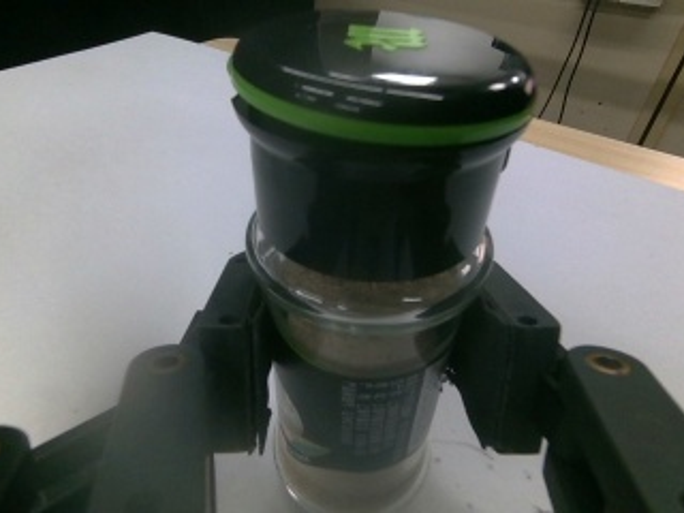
Input: Estimate depth: the spot at pixel (509, 492). Use cm. Digits only.
Output: 13.1
Input: What is the depth value of the spot at pixel (563, 298)? Use cm. Digits only.
Output: 19.4
Input: How do the spot at pixel (131, 148) and the spot at pixel (631, 340) compare, which is closer to the camera?
Output: spot at pixel (631, 340)
